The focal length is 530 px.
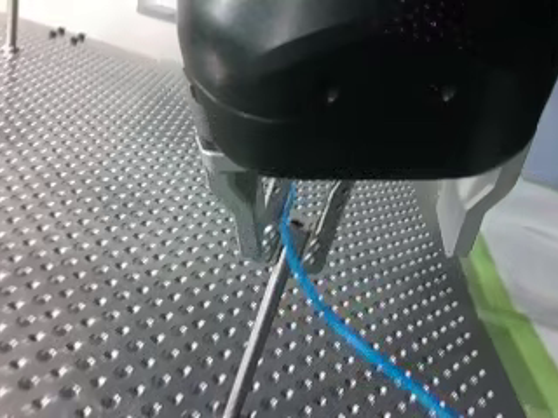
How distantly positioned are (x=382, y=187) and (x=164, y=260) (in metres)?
0.327

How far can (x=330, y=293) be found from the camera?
0.401 metres

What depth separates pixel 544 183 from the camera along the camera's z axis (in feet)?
2.987

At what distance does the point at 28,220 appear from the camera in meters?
0.382

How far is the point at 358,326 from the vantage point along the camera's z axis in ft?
1.230

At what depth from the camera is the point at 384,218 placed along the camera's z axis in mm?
552

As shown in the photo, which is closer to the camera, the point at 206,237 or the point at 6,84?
the point at 206,237

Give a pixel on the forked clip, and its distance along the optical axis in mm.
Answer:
[323, 223], 213 mm

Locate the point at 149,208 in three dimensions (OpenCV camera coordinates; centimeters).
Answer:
(-10.5, -0.1, 43.9)

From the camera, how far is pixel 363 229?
516 mm

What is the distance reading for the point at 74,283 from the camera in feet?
1.108

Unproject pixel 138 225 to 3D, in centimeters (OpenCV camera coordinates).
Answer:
(-10.7, 1.3, 41.2)

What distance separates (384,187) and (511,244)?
0.160 metres

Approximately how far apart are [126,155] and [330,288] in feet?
0.781

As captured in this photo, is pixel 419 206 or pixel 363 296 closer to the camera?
pixel 363 296

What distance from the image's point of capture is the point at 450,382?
0.347 m

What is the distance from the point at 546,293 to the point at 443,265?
11.6 centimetres

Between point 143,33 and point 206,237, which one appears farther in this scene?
point 143,33

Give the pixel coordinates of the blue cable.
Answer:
[347, 335]
